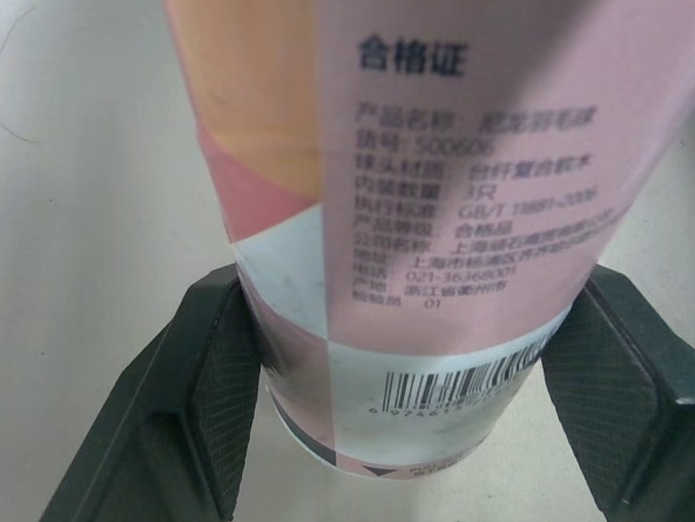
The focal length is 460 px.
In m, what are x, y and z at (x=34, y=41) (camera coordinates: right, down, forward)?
(-0.118, -0.083, 0.173)

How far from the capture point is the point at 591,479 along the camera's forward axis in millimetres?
71

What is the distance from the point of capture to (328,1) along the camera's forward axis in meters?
0.039

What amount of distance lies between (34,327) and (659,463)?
0.488 ft

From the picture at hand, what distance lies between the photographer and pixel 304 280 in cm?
5.7

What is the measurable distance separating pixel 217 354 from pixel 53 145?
0.436 feet

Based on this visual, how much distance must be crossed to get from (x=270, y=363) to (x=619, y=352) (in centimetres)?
5.2

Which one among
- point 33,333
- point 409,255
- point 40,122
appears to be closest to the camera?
point 409,255

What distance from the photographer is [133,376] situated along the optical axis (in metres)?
0.062

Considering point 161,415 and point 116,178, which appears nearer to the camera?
point 161,415

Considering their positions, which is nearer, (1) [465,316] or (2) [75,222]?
(1) [465,316]

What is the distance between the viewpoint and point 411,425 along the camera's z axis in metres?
0.070

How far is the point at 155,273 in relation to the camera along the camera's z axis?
0.135 meters

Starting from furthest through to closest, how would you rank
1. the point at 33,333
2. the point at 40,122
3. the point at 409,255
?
1. the point at 40,122
2. the point at 33,333
3. the point at 409,255

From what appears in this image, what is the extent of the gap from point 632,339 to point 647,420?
1.0 centimetres

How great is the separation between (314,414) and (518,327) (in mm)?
36

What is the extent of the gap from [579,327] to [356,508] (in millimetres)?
66

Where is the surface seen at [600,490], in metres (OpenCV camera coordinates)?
(0.038, 0.035, 0.069)

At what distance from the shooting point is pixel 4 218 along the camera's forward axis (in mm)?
147

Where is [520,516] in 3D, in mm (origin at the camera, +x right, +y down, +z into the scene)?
(39, 57, 103)

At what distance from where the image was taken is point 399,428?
2.79 inches

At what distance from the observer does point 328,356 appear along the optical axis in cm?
6.2

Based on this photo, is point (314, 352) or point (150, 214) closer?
point (314, 352)
